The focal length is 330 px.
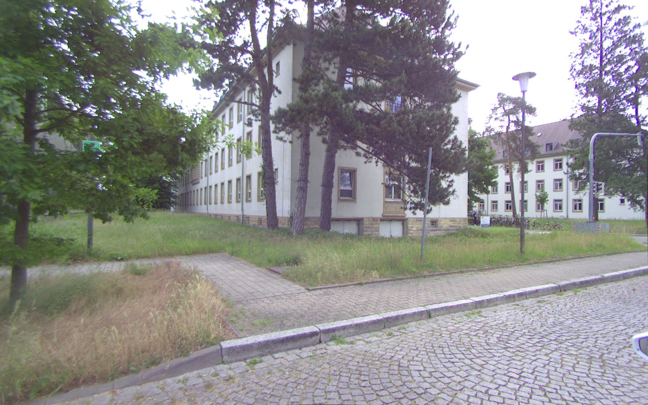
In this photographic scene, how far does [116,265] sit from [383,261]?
6355 millimetres

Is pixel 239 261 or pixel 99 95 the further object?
pixel 239 261

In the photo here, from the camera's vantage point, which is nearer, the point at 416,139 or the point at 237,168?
the point at 416,139

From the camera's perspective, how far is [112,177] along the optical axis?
5499mm

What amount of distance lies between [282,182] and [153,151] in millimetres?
15332

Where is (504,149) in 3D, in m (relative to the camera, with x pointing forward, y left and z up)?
(57.33, -30.76, 9.20)

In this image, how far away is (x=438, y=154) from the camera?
1428cm

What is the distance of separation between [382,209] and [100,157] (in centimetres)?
2093

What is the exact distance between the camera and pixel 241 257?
30.8 feet

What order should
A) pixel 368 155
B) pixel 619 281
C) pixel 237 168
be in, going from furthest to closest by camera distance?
pixel 237 168 → pixel 368 155 → pixel 619 281

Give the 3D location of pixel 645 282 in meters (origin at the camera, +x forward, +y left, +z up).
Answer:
(7.63, -7.32, -1.71)

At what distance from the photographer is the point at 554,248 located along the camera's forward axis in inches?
456

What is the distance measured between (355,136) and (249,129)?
57.6 feet

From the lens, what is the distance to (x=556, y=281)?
23.3 ft

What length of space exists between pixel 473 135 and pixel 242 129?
2893 cm

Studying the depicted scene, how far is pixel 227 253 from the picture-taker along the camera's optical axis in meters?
10.0

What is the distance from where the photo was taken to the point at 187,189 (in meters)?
54.3

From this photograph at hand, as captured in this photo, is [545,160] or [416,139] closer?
[416,139]

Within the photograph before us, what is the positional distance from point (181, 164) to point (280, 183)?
1541 cm

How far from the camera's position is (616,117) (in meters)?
31.1

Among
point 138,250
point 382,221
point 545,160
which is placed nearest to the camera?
point 138,250

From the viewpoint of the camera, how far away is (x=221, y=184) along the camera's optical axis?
35419mm

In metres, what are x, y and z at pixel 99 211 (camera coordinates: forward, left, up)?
(5.79, 3.96, -0.11)
